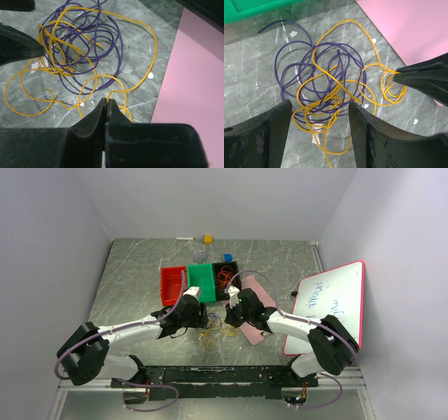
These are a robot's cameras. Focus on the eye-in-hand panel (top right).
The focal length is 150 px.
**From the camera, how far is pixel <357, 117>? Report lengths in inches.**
4.3 inches

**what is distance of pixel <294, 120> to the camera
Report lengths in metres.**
0.188 metres

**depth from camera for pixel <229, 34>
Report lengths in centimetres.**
15.3 centimetres

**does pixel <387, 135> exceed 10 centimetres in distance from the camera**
Nope

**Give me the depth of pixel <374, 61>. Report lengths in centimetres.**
22.4 centimetres

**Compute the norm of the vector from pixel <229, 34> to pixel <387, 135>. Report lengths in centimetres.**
17.8 centimetres

